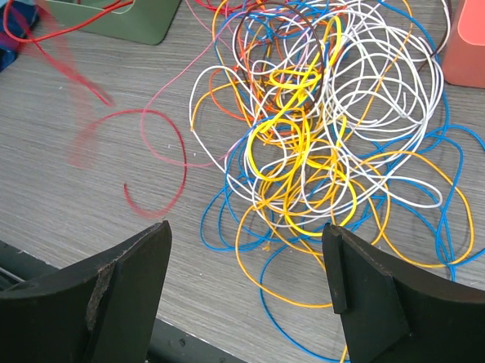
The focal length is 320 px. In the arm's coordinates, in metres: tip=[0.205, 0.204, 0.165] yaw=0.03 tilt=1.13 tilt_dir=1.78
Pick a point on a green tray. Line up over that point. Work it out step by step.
Green tray: pixel (143, 22)
Spot straight below the gripper: (306, 251)
Offset right in the image: about -0.163 m
Offset up in the image: about 0.247 m
Image right, in the arm's axes = (cos(yaw), sin(yaw)) = (cos(0.03), sin(0.03)) = (1.000, 0.030)
Image up, in the arm's axes = (-sin(yaw), cos(yaw)) = (-0.030, 1.000)
Move = offset right * image right + offset up * image up = -0.163 * (1.000, 0.030) + 0.247 * (-0.030, 1.000) = (-0.170, 0.242) m
Goal = tip + move = (0.205, 0.204) + (-0.170, 0.242) = (0.035, 0.446) m
Length of the move = sqrt((-0.170)^2 + 0.242^2) = 0.296 m
Lined up before the move (within 0.02 m)? 0.296 >= 0.02, so no
